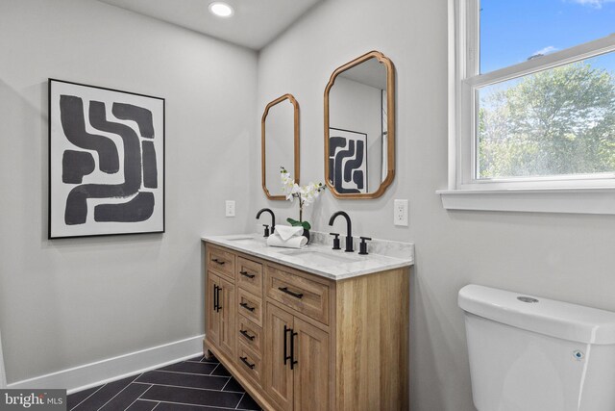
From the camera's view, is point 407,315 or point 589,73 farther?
point 407,315

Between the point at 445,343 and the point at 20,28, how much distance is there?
292cm

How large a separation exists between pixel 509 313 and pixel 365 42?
5.08 ft

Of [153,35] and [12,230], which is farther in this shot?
[153,35]

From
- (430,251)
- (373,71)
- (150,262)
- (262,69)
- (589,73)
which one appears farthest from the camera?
(262,69)

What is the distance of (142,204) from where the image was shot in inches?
90.0

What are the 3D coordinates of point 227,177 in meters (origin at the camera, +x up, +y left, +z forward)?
(0.24, 0.68, 2.71)

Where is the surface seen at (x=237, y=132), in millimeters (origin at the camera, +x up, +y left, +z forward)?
(630, 601, 2771)

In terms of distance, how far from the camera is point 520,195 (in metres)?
1.21

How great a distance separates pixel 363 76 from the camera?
187 cm

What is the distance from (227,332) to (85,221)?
118cm

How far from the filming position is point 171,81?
96.2 inches

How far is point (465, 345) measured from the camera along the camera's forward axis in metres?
1.39

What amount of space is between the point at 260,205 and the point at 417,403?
1.85 meters

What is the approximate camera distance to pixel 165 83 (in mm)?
2418

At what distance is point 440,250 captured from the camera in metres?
1.49

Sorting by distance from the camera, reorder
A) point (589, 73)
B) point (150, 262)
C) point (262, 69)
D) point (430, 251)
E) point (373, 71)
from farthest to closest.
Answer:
1. point (262, 69)
2. point (150, 262)
3. point (373, 71)
4. point (430, 251)
5. point (589, 73)

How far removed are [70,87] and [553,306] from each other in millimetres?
2740

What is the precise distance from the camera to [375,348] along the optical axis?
1.42 m

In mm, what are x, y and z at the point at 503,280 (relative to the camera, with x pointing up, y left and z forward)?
(-298, -778, 1278)

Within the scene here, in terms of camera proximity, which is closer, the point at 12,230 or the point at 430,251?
the point at 430,251

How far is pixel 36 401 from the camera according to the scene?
6.12 ft

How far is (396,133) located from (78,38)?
2.12m
